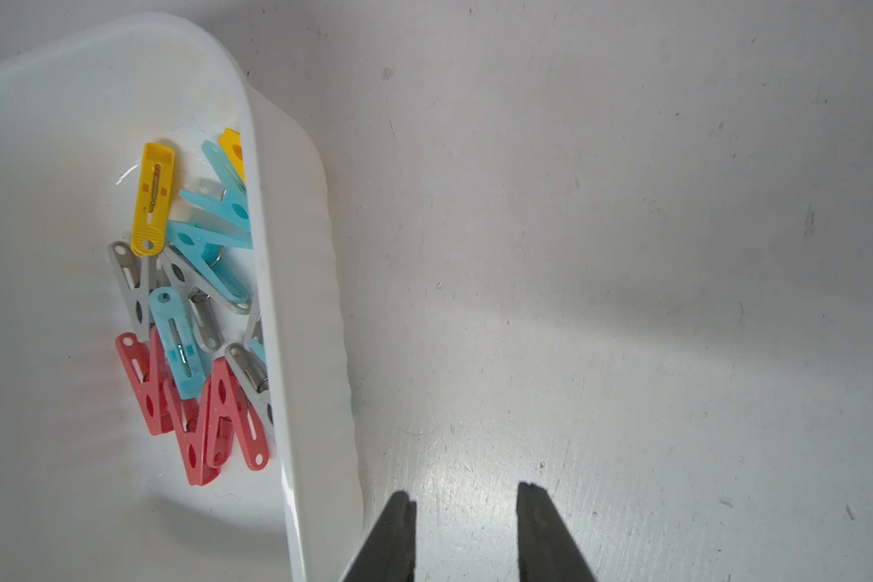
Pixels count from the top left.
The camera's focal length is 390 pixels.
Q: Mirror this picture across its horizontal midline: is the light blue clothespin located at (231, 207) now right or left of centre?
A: left
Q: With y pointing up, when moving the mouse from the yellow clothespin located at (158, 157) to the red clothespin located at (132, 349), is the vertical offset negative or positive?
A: negative
